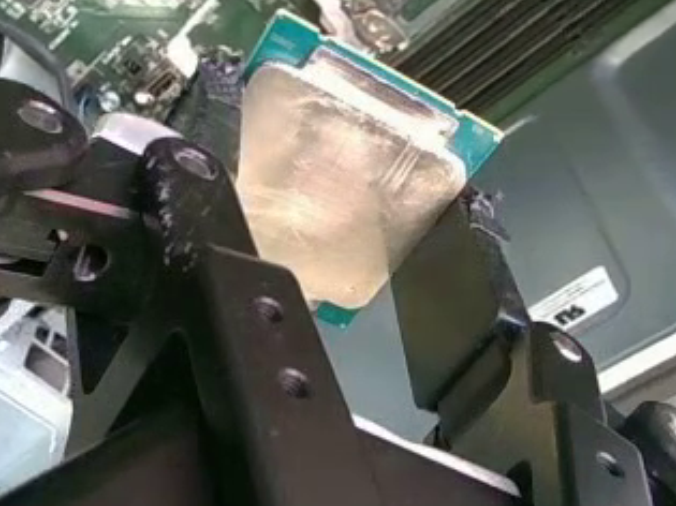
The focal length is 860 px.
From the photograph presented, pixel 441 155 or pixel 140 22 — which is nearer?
pixel 441 155

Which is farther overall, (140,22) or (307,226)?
(140,22)

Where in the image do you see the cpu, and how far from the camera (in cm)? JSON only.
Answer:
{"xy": [346, 200], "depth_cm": 14.9}

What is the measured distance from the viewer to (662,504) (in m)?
0.110

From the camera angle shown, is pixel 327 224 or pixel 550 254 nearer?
pixel 327 224

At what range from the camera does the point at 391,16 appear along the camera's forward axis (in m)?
0.313

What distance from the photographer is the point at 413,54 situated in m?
0.325

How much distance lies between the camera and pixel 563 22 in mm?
318

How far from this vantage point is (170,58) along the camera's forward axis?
0.323 metres

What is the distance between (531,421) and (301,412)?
4.0 centimetres

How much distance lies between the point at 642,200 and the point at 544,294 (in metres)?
0.042

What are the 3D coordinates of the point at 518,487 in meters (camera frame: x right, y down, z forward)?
(0.020, 0.026, 0.098)

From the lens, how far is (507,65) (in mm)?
328

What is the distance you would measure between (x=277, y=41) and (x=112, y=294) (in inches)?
2.03

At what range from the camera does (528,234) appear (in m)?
0.294

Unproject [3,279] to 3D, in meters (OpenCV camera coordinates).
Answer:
(-0.040, 0.003, 0.098)

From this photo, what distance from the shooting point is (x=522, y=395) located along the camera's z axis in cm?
11.2

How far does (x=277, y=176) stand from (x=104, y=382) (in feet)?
0.181
